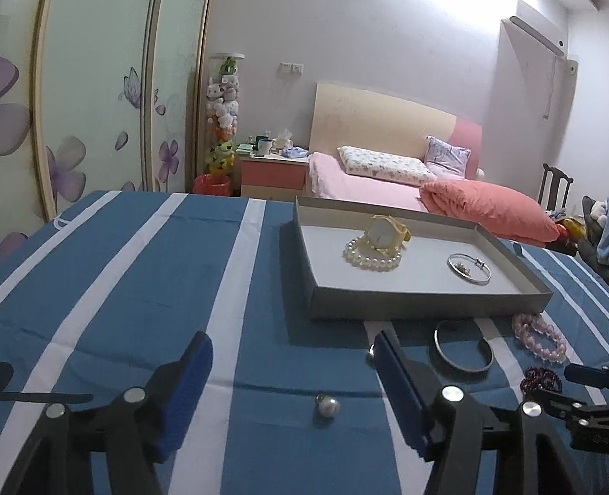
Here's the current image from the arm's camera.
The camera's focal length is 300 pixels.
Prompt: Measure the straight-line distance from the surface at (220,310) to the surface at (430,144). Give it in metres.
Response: About 2.30 meters, straight-line.

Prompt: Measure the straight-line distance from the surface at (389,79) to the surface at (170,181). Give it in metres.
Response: About 1.77 meters, straight-line.

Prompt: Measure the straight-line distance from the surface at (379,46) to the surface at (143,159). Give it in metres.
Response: About 1.85 meters, straight-line.

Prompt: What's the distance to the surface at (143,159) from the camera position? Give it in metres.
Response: Estimated at 1.31 meters.

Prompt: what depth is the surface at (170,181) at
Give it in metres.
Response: It's roughly 1.70 meters from the lens.

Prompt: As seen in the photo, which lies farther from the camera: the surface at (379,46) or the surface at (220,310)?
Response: the surface at (379,46)

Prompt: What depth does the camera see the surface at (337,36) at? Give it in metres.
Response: Maybe 1.79 meters.

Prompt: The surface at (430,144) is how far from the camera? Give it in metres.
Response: 2.08 meters, roughly.

